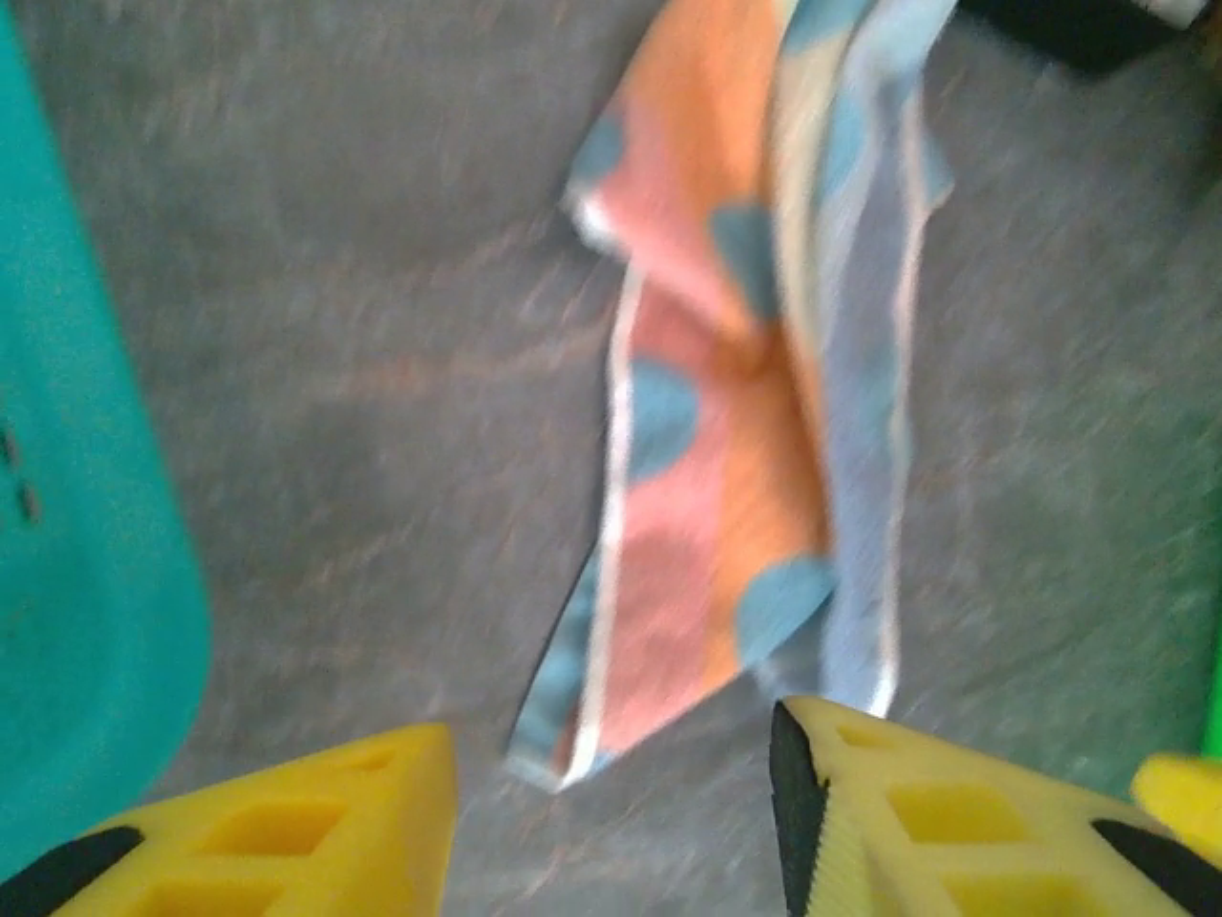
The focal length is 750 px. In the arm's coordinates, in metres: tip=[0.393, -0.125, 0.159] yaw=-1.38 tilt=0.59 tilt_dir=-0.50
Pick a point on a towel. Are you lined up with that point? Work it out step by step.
Towel: pixel (737, 381)
Where the gripper would land: (429, 575)
Gap right in the picture ≈ 0.098 m
Gap up in the picture ≈ 0.059 m
Picture right, in the arm's axes = (cos(yaw), sin(yaw)) = (cos(-1.38), sin(-1.38)) = (0.190, -0.982)
Picture up, in the arm's axes = (-sin(yaw), cos(yaw)) = (0.982, 0.190)
Move = gap right * picture right + gap up * picture up = 0.098 * (0.190, -0.982) + 0.059 * (0.982, 0.190) = (0.077, -0.085) m
Goal = tip + move = (0.393, -0.125) + (0.077, -0.085) = (0.470, -0.210) m
Distance to move = sqrt(0.077^2 + (-0.085)^2) = 0.115 m
Lined up (within 0.02 m)? 0.115 >= 0.02, so no
